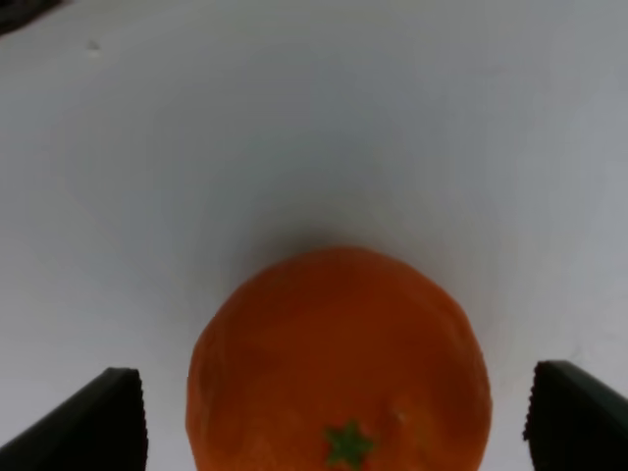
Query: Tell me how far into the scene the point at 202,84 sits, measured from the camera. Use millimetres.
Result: 166 millimetres.
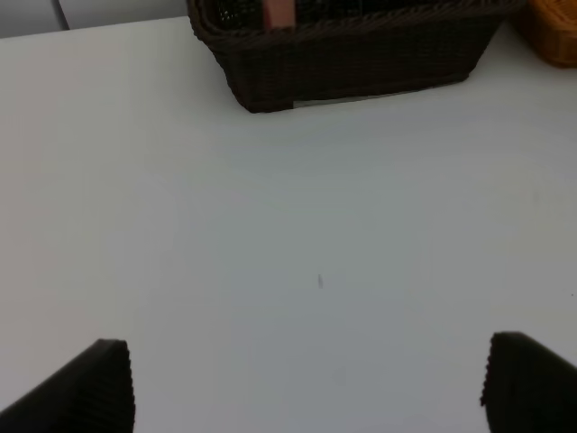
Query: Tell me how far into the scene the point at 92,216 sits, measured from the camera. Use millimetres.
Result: 459 millimetres.
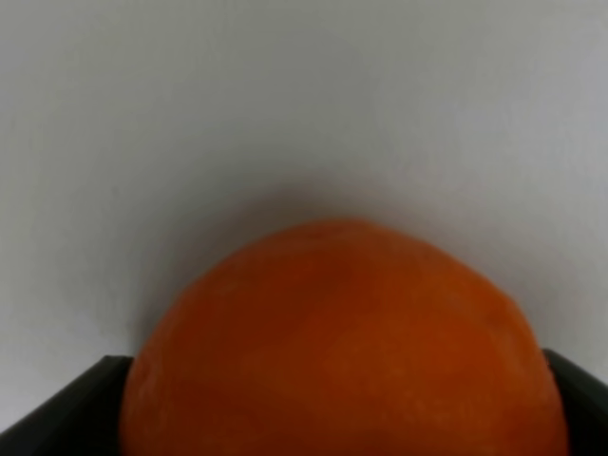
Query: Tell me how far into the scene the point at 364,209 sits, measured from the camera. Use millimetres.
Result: 117 millimetres.
